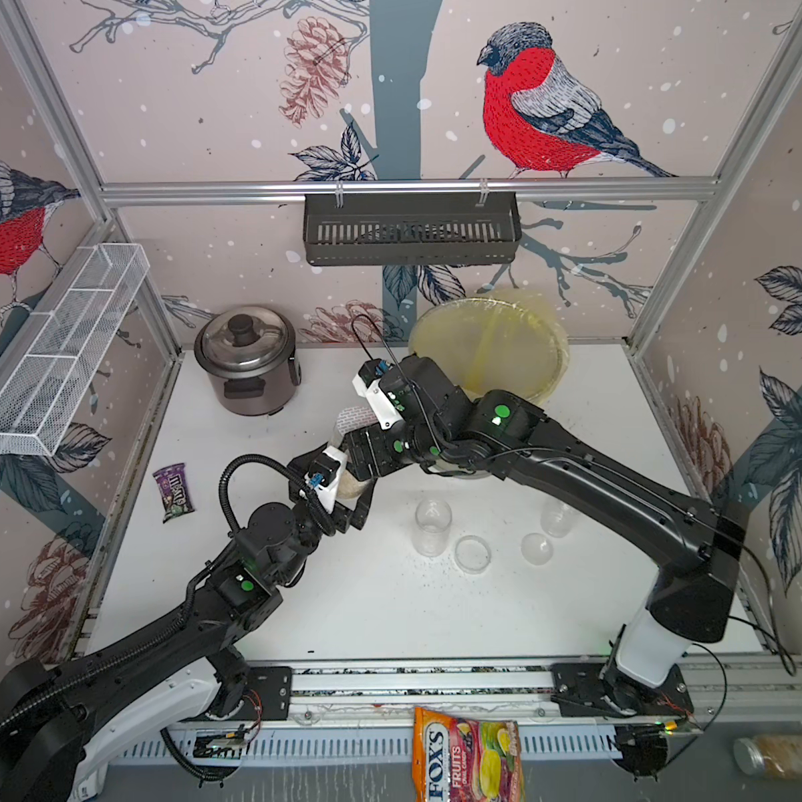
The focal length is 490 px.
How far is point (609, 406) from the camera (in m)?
1.118
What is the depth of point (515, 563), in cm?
88.5
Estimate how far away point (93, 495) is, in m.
0.967
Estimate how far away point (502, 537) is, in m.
0.918
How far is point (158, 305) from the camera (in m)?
1.168
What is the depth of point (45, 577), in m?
0.819
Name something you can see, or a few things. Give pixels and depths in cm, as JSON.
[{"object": "small clear jar with rice", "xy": [433, 515], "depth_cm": 84.8}, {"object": "purple M&M's candy packet", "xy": [176, 500], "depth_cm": 95.0}, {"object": "black hanging wire basket", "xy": [438, 228], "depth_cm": 108.4}, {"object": "white wire mesh shelf", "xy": [29, 415], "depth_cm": 71.1}, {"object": "silver rice cooker", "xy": [246, 353], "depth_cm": 99.4}]
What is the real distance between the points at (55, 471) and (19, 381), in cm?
21.7
